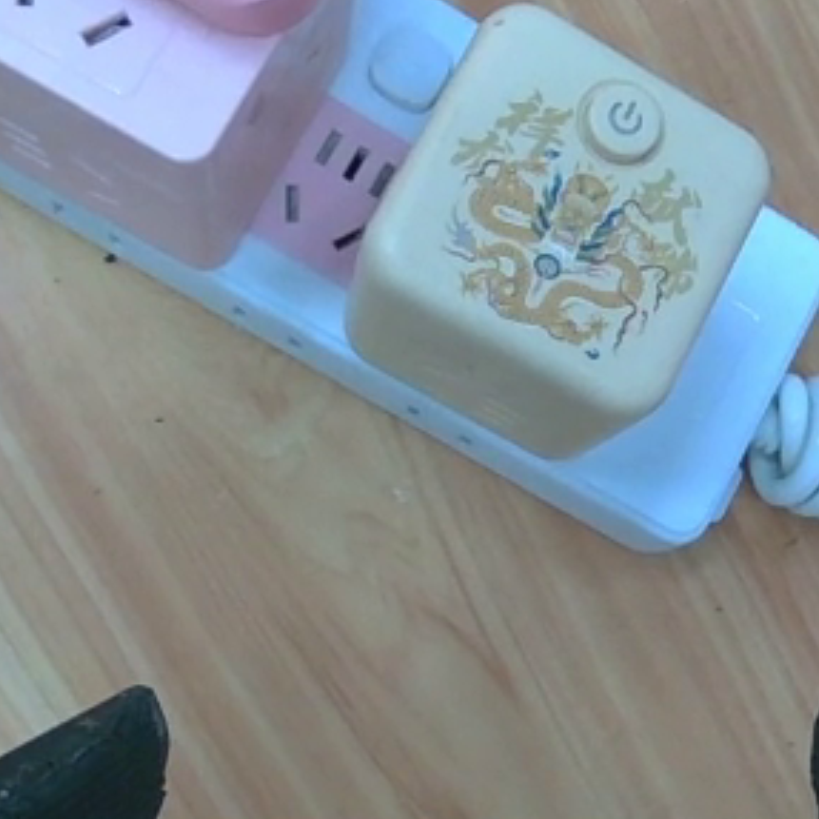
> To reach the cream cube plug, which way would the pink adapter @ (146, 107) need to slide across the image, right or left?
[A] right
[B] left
A
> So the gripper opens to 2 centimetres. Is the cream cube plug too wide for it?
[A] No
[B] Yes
B
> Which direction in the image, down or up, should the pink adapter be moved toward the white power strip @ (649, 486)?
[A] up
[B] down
B
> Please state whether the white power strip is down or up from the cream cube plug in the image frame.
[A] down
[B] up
A
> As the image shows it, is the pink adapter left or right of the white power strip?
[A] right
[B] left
B
